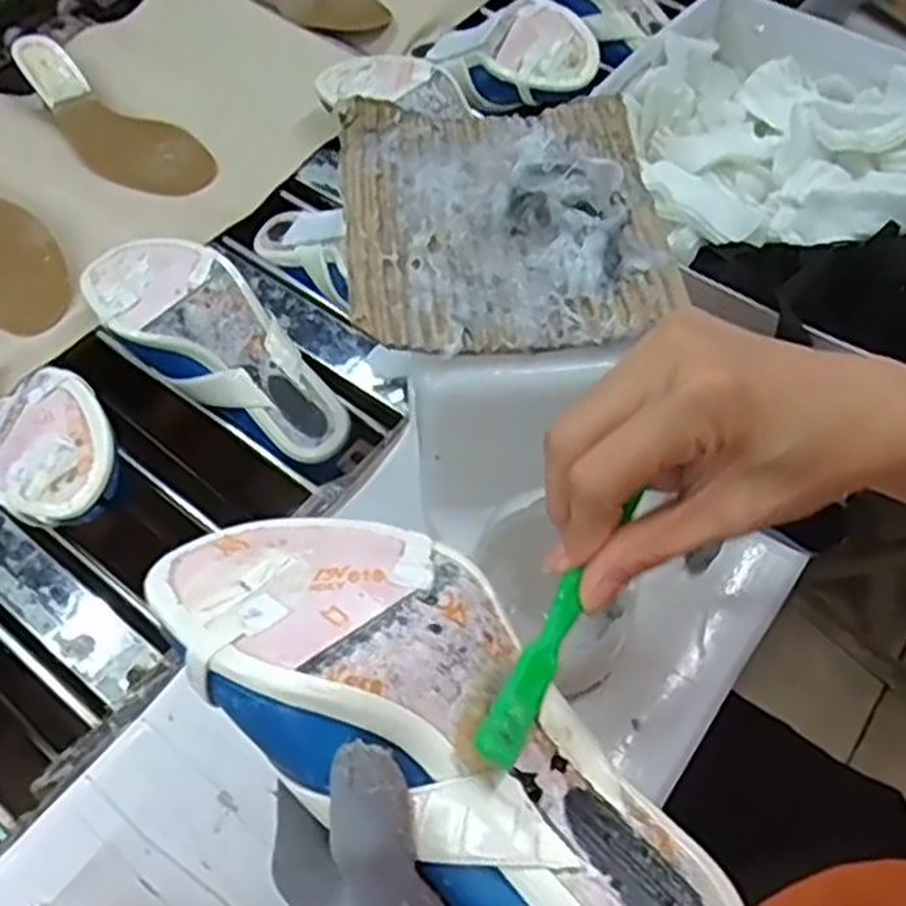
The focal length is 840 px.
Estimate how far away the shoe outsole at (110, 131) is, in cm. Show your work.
Edge pixels: (10, 49), (207, 185)
Real size: about 21.6 cm
Size in the image = sqrt((207 - 10)^2 + (185 - 49)^2) = 239 px
Depth = focal length * real size / size in the image = 840 * 21.6 / 239 = 75.9 cm
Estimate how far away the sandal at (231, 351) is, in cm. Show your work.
Edge pixels: (113, 248), (342, 448)
Real size: about 21.6 cm
Size in the image = sqrt((342 - 113)^2 + (448 - 248)^2) = 304 px
Depth = focal length * real size / size in the image = 840 * 21.6 / 304 = 59.7 cm
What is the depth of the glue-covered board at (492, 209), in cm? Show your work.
Edge pixels: (346, 229), (668, 229)
Real size: about 15.9 cm
Size in the image = 668 - 346 = 322 px
Depth = focal length * real size / size in the image = 840 * 15.9 / 322 = 41.5 cm
